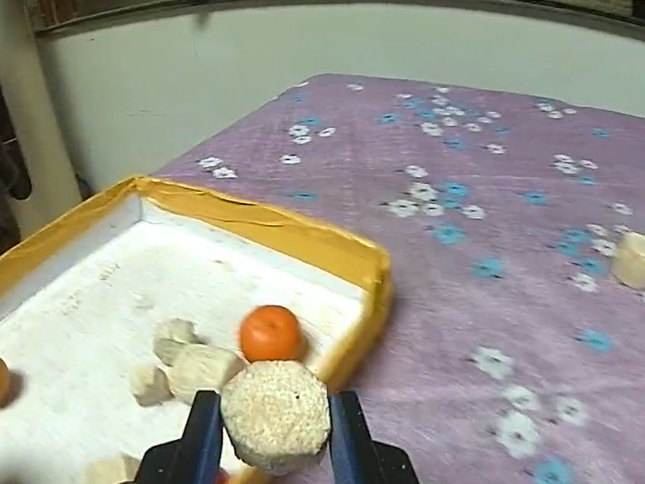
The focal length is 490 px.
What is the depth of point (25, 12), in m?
1.41
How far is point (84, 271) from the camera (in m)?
0.33
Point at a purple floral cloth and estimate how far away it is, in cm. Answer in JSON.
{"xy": [633, 397], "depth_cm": 20.2}
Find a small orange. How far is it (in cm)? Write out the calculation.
Position in the image: (270, 332)
Endpoints: (239, 334), (300, 331)
Span in pixels = sqrt((300 - 239)^2 + (334 - 331)^2) = 61 px
Real span: about 3.1 cm
Distance = focal length * real span / span in pixels = 490 * 3.1 / 61 = 24.9 cm
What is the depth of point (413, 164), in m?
0.42
